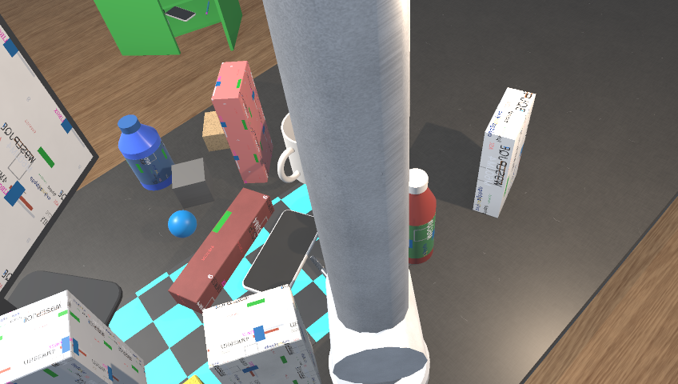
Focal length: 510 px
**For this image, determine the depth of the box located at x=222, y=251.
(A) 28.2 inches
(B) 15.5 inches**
(A)

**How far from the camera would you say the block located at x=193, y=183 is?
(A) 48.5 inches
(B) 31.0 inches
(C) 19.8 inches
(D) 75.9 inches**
(B)

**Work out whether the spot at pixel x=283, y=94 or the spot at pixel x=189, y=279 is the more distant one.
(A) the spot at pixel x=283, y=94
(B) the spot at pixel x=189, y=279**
(A)

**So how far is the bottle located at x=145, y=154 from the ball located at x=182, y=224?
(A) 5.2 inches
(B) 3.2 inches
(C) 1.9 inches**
(A)

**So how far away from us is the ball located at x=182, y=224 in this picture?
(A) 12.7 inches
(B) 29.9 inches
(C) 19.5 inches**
(B)

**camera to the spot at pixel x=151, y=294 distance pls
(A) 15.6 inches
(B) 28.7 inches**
(B)

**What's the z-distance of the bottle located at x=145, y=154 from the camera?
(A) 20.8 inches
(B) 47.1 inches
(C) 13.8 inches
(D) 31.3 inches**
(D)

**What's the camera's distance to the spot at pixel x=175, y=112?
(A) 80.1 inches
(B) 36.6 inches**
(A)

